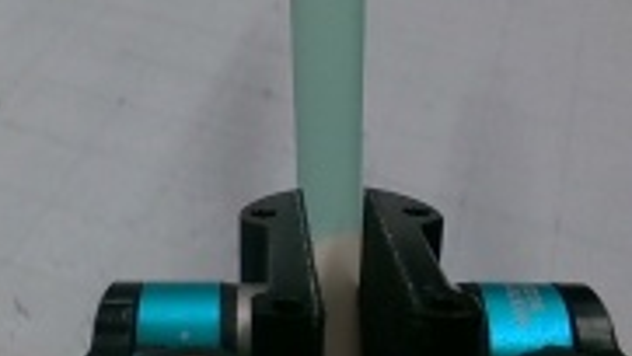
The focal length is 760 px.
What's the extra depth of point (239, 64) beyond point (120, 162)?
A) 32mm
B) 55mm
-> A
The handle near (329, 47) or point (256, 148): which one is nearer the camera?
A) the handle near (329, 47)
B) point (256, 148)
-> A
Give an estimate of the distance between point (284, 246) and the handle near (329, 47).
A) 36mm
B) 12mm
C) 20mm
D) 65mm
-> A
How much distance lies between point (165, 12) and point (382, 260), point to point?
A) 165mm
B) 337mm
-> A
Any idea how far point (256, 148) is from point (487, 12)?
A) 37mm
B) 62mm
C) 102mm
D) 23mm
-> C
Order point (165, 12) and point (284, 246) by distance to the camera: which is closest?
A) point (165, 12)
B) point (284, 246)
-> B
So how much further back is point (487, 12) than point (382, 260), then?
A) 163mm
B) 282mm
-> A
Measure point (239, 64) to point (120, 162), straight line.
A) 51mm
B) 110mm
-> A
